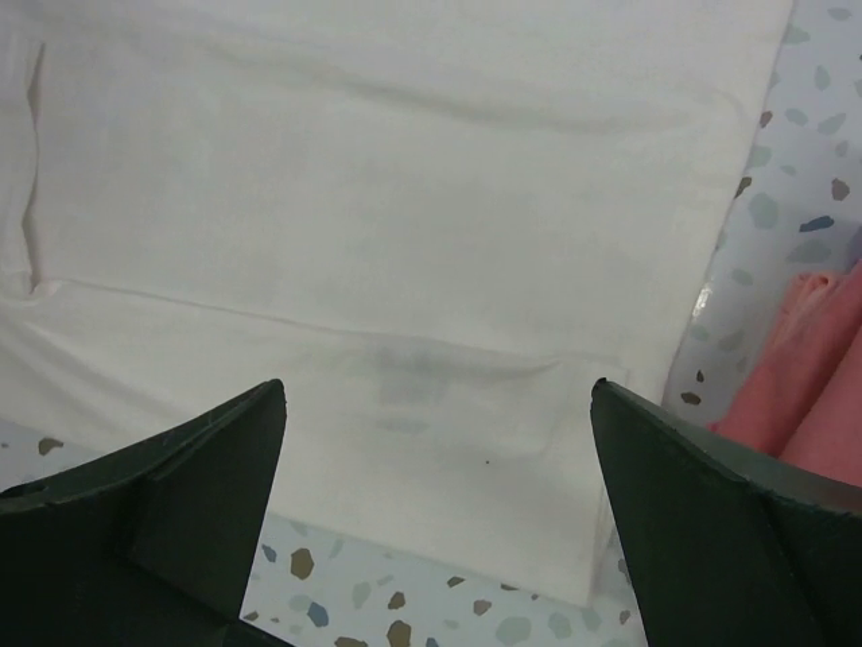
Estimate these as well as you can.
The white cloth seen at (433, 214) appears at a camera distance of 11 in.
